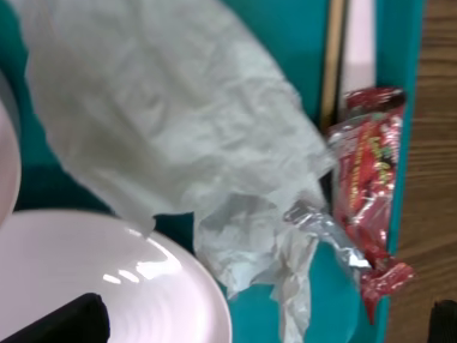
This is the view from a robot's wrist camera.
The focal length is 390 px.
which way from the small red snack wrapper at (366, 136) is the gripper in the image, left or right?
Answer: Left.
Will the fingertips stop short of the small red snack wrapper if the gripper is pushed forward 200 mm?
Answer: No.
